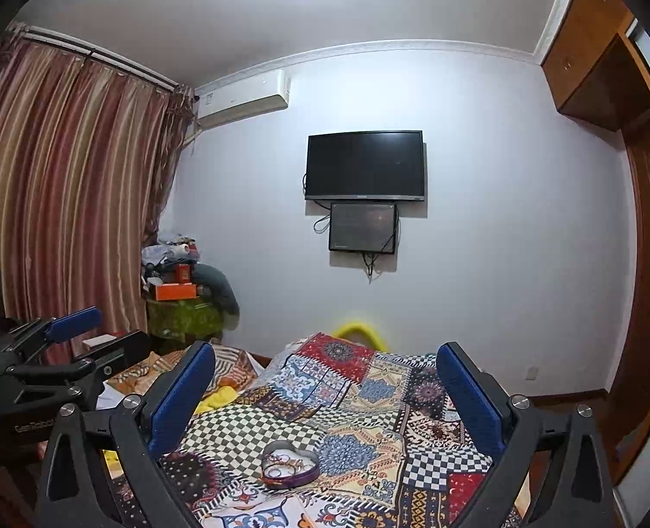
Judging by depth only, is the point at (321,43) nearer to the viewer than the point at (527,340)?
No
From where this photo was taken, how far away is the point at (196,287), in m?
I'd say 1.66m.
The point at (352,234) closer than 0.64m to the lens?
No
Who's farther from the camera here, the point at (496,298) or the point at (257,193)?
The point at (257,193) is more distant.
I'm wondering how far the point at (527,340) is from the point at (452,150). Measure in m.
1.27m
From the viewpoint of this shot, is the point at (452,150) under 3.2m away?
Yes
